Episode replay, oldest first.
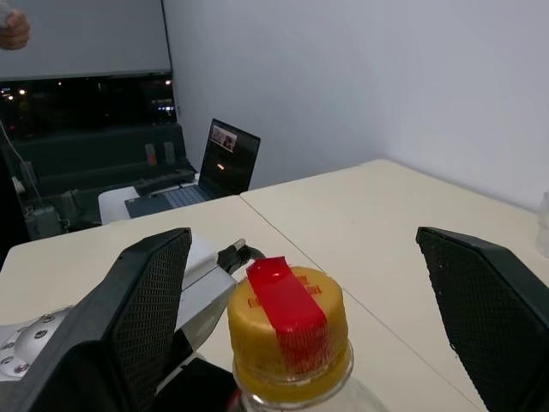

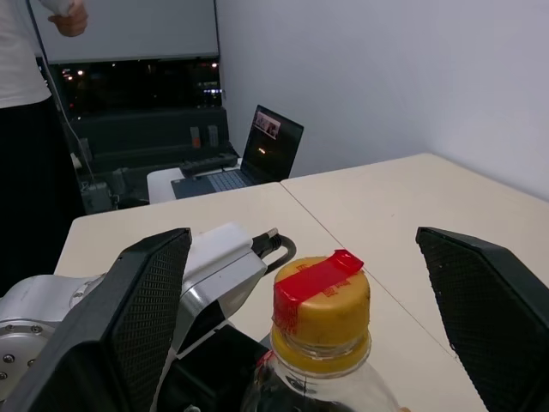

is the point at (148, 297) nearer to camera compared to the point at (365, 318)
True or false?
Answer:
True
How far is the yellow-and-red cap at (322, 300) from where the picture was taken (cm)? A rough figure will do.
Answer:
Approx. 9 centimeters
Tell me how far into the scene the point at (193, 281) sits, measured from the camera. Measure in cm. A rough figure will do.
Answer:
Approx. 12 centimeters
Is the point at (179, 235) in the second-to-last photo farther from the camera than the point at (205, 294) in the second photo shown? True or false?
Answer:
False
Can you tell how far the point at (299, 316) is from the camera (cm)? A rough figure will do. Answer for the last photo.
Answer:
Approx. 9 centimeters
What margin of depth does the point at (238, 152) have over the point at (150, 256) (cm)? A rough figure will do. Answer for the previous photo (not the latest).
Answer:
Approx. 88 centimeters
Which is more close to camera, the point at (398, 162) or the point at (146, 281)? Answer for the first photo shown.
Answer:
The point at (146, 281)
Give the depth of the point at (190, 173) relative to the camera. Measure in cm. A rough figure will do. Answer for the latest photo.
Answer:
Approx. 98 centimeters
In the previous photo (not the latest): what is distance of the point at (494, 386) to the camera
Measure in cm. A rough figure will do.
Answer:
Approx. 7 centimeters
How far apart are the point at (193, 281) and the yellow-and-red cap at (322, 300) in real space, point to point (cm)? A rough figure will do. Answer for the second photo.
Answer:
Approx. 5 centimeters
